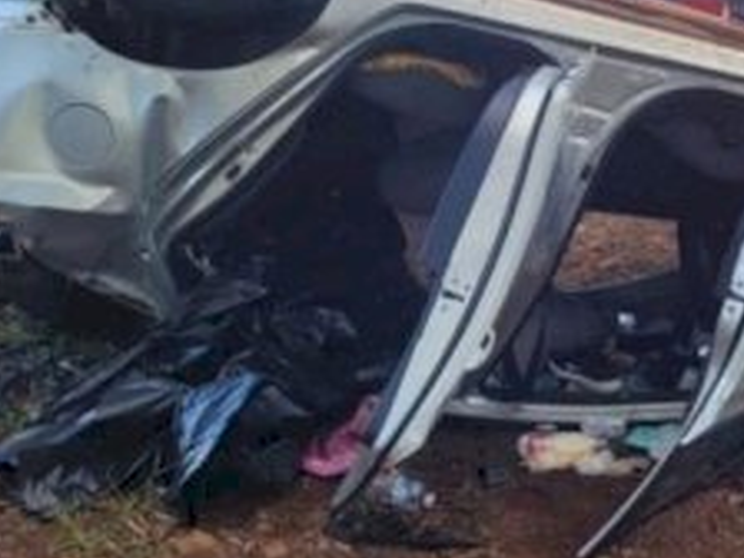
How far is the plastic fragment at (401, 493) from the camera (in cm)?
359.6
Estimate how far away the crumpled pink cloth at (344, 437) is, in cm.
377.0
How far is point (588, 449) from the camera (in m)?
3.809
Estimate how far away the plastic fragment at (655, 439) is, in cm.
382.6
